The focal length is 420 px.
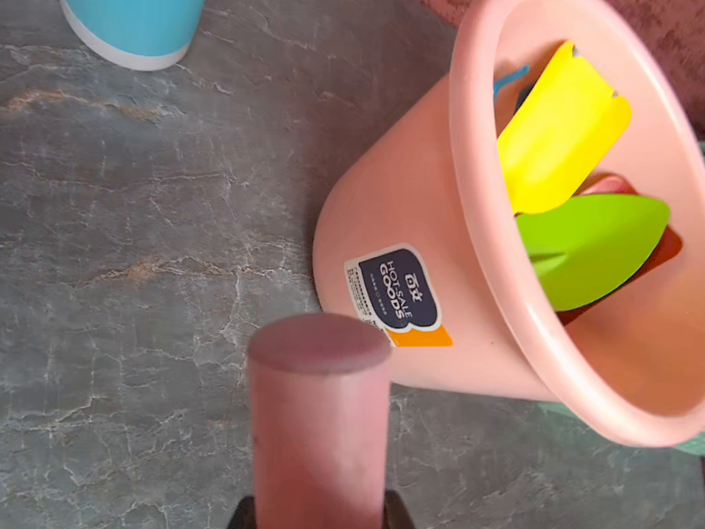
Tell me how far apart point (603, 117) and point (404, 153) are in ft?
0.470

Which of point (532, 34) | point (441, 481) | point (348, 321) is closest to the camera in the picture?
point (348, 321)

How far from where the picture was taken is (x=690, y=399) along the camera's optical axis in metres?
0.212

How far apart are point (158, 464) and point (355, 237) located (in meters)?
0.168

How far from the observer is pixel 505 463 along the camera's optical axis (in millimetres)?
390

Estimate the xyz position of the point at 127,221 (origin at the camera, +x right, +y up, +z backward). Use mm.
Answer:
(-140, 25, -252)

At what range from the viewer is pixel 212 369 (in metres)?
0.262

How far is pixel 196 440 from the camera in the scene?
0.247 metres

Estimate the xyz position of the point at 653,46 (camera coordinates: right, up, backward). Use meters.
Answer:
(0.351, 0.239, -0.534)

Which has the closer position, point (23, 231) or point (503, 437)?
point (23, 231)

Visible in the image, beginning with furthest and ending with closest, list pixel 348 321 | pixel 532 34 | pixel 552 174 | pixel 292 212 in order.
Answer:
pixel 292 212, pixel 552 174, pixel 532 34, pixel 348 321

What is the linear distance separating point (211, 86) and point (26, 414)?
0.229 m

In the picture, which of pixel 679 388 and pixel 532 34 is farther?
pixel 532 34

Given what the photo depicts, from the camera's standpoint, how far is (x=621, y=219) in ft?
0.960

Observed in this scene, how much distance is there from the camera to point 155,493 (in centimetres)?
22.8

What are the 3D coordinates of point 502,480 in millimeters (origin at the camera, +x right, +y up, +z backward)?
(131, -180, -383)

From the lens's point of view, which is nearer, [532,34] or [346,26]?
[532,34]

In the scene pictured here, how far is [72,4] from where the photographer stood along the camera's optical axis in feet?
0.790

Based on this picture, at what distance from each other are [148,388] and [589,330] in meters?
0.274

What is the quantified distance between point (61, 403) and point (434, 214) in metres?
0.213

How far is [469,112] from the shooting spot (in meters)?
0.160

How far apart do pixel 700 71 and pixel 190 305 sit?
65.4cm

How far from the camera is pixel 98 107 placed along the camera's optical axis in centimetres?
25.7
